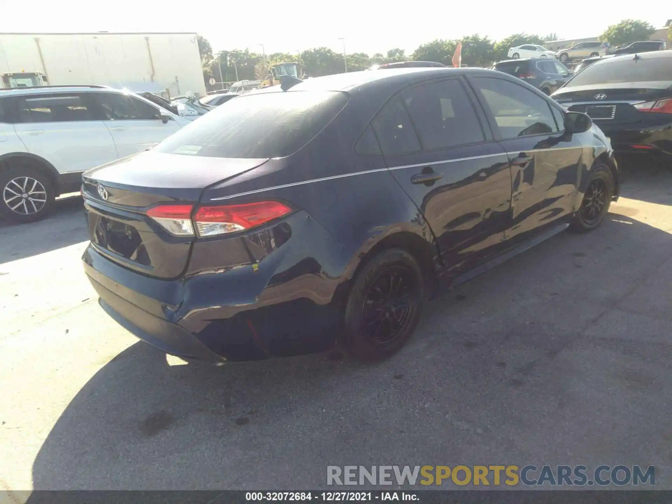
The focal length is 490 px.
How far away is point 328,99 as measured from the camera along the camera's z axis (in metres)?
2.83

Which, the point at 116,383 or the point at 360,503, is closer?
the point at 360,503

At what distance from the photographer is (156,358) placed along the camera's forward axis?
10.5 ft

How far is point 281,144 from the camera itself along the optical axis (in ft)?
8.53

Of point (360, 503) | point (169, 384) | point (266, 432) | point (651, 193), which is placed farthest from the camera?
point (651, 193)

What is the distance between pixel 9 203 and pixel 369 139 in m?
5.88

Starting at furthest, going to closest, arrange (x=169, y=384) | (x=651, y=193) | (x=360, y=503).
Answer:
(x=651, y=193)
(x=169, y=384)
(x=360, y=503)

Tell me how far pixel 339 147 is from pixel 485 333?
1617 millimetres

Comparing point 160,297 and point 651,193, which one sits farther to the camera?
point 651,193

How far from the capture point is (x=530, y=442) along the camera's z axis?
7.60 ft

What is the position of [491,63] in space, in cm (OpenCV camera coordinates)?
(1588, -1928, 5022)

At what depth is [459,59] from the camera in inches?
568

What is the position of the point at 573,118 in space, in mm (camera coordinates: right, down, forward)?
(2085, -1171, 4305)

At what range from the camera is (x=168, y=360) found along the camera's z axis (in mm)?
3207

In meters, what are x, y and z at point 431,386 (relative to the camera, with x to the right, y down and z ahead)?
(0.54, 0.76, 2.77)

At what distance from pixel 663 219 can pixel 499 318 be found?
9.75ft

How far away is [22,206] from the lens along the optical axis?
261 inches

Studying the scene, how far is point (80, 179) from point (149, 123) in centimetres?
142

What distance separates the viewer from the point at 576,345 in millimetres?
3080

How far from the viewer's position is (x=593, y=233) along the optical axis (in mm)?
4992

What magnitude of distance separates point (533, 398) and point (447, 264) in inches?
39.0

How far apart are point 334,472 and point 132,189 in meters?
1.67

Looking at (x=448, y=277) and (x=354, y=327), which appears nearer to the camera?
(x=354, y=327)
